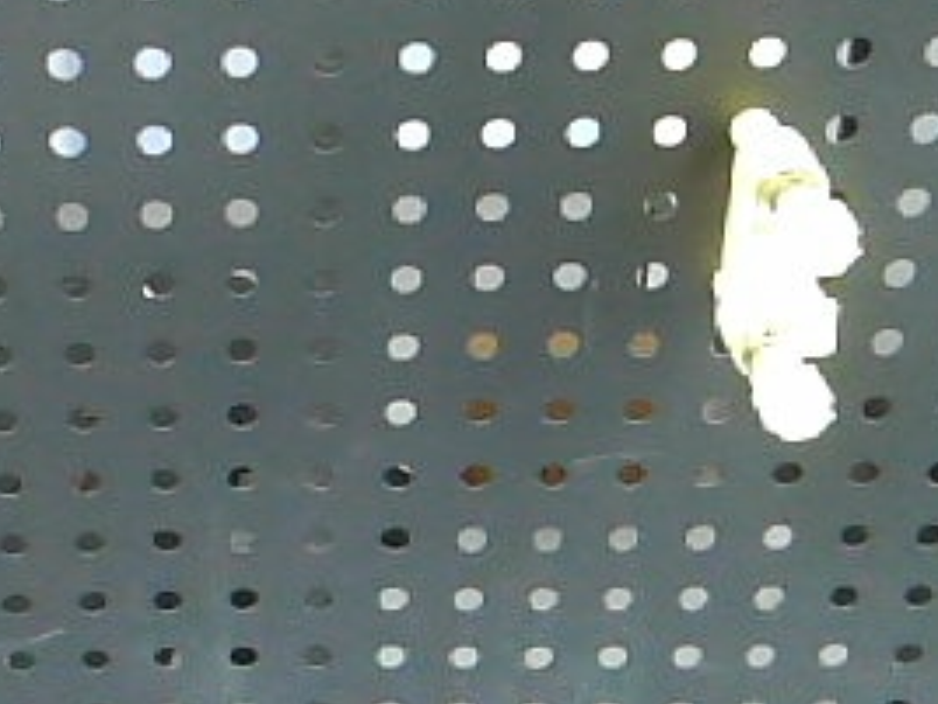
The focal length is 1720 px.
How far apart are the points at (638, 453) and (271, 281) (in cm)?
8.5
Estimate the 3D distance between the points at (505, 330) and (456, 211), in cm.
2.9
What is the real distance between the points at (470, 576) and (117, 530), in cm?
7.5
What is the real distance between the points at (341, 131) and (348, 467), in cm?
7.6
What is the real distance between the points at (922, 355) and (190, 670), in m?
0.166
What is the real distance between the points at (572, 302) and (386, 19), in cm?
7.0
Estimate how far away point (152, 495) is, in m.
0.352
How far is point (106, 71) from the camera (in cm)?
30.9
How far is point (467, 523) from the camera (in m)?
0.356
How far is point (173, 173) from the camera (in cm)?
31.9
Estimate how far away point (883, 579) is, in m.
0.365
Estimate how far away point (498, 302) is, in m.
0.334
